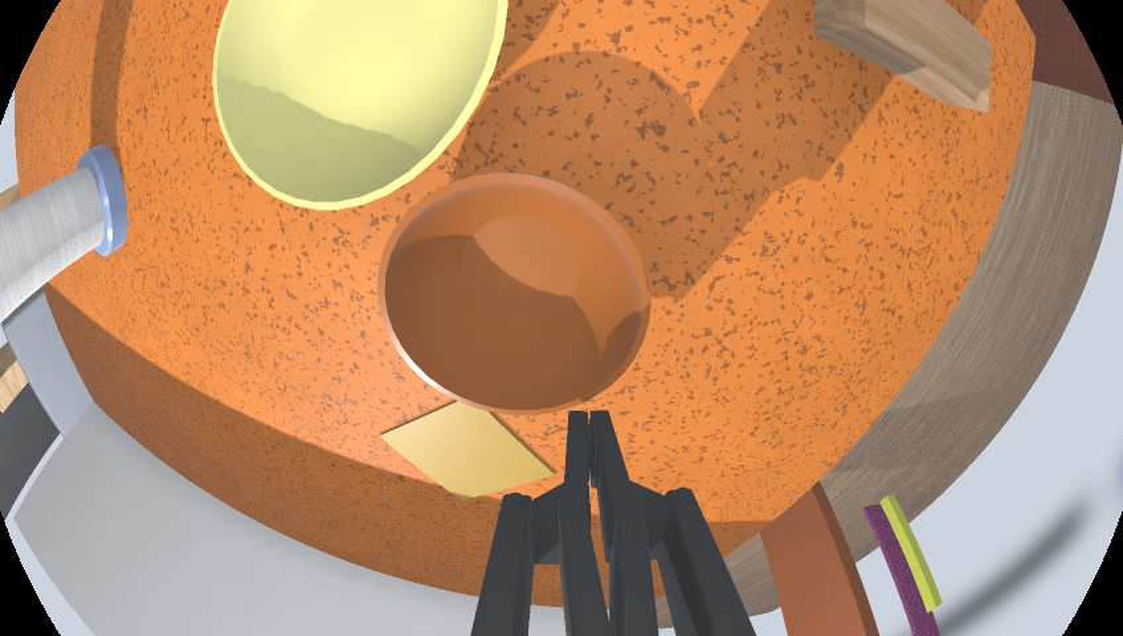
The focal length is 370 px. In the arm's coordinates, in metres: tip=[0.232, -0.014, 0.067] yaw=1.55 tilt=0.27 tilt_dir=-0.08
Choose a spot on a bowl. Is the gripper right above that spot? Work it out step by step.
Bowl: pixel (514, 293)
Where the gripper would land: (584, 361)
Error right in the picture ≈ -0.032 m
Error up in the picture ≈ 0.040 m
Picture right, in the arm's axes = (cos(yaw), sin(yaw)) = (cos(1.55), sin(1.55)) = (0.021, 1.000)
Picture up, in the arm's axes = (-sin(yaw), cos(yaw)) = (-1.000, 0.021)
Move = error right × picture right + error up × picture up = -0.032 × (0.021, 1.000) + 0.040 × (-1.000, 0.021) = (-0.041, -0.031) m
Target = tip + move = (0.232, -0.014) + (-0.041, -0.031) = (0.191, -0.045) m
Length of the move = √((-0.041)² + (-0.031)²) = 0.051 m
Lined up (within 0.02 m)? 0.051 ≥ 0.02, so no
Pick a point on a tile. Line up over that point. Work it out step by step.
Tile: pixel (466, 451)
Where the gripper would land: (584, 361)
Error right in the picture ≈ -0.072 m
Error up in the picture ≈ -0.075 m
Picture right, in the arm's axes = (cos(yaw), sin(yaw)) = (cos(1.55), sin(1.55)) = (0.021, 1.000)
Picture up, in the arm's axes = (-sin(yaw), cos(yaw)) = (-1.000, 0.021)
Move = error right × picture right + error up × picture up = -0.072 × (0.021, 1.000) + (-0.075) × (-1.000, 0.021) = (0.073, -0.074) m
Target = tip + move = (0.232, -0.014) + (0.073, -0.074) = (0.305, -0.088) m
Length of the move = √(0.073² + (-0.074)²) = 0.104 m
Lined up already (within 0.02 m)? 0.104 ≥ 0.02, so no
